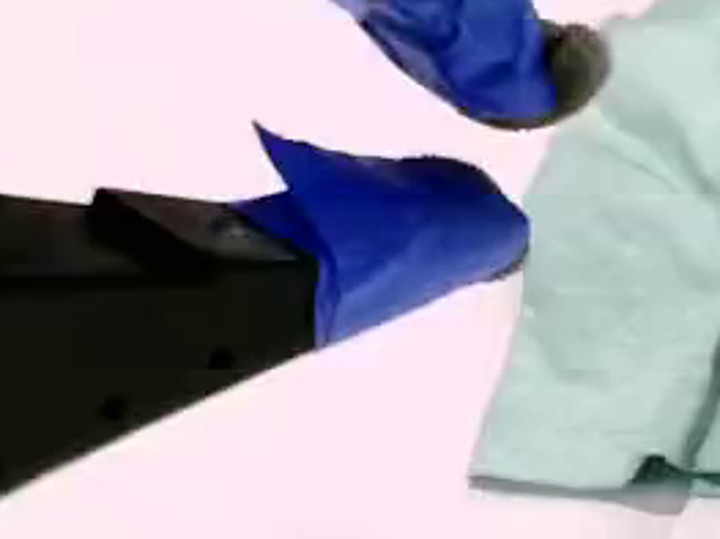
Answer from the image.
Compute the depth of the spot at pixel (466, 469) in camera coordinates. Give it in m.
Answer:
The depth of the spot at pixel (466, 469) is 0.230 m.
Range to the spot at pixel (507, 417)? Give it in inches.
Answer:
From where the picture was taken, the spot at pixel (507, 417) is about 8.9 in away.
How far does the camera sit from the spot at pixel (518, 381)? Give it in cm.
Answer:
From the viewpoint of this photo, the spot at pixel (518, 381) is 23.0 cm away.
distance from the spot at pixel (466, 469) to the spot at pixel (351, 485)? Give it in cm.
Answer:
A string stretched from the spot at pixel (466, 469) to the spot at pixel (351, 485) would measure 2.8 cm.
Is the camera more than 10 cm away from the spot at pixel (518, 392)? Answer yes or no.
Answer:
yes
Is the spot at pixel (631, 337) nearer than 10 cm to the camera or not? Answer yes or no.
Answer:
no
